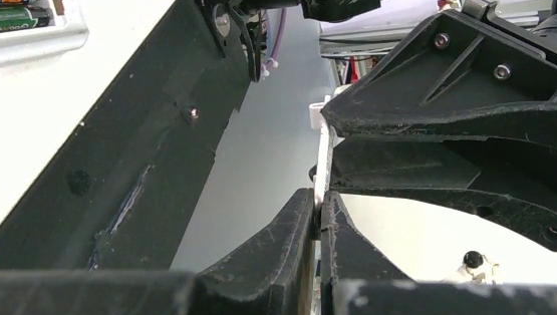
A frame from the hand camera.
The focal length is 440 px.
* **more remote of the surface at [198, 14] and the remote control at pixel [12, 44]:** surface at [198, 14]
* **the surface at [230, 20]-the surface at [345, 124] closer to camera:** surface at [345, 124]
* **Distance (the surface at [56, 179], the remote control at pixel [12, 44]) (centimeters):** 7.8
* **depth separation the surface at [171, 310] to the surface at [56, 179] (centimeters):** 22.5
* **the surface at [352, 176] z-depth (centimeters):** 17.4
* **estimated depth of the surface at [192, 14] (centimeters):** 39.4
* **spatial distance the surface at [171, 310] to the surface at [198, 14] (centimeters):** 40.2
